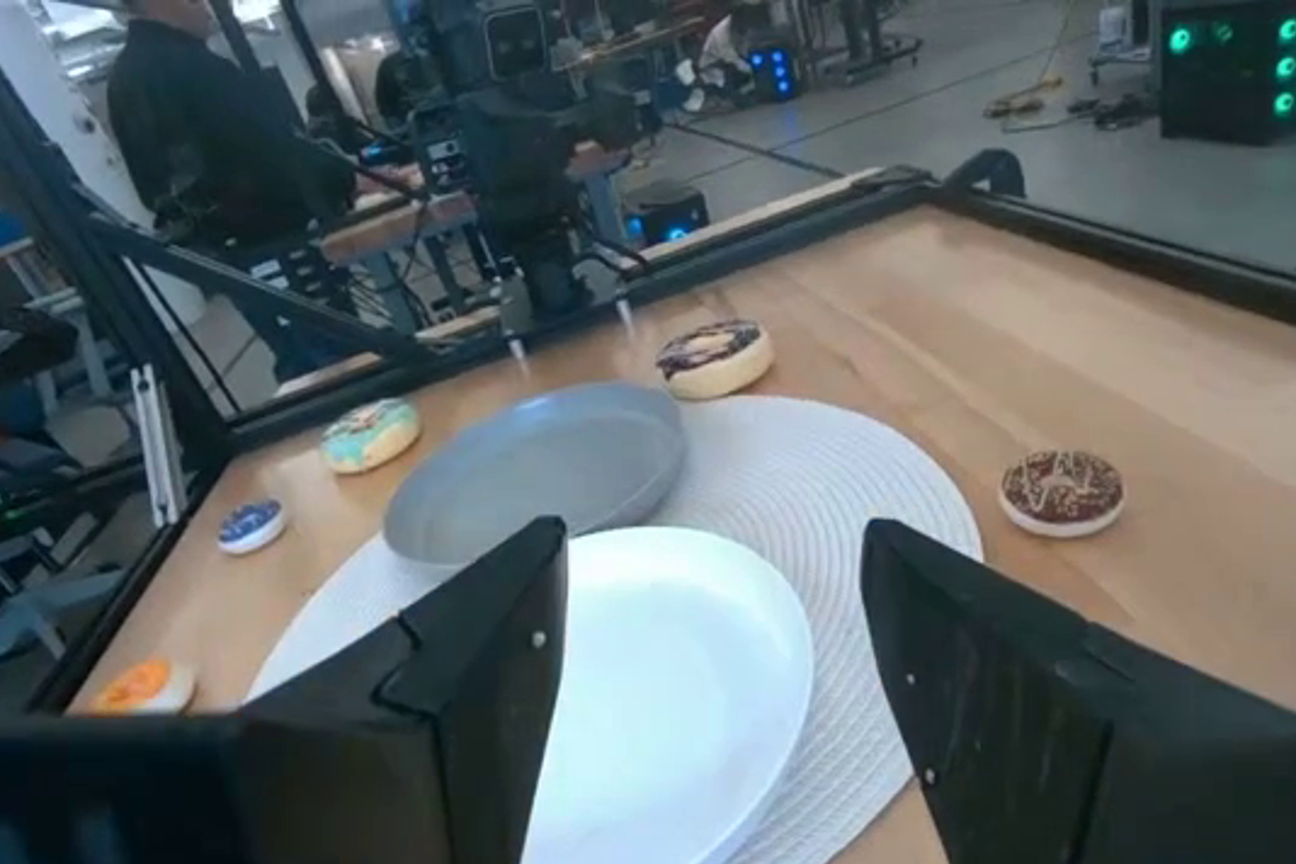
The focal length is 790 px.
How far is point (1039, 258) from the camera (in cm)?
57.1
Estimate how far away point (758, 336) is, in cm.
54.3
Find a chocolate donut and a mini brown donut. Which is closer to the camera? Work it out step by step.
Chocolate donut: at (712, 362), depth: about 53.8 cm
Mini brown donut: at (1064, 486), depth: about 33.6 cm
Comparison: 33.6 < 53.8
Closer to the camera: mini brown donut
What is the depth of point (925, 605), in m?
0.087
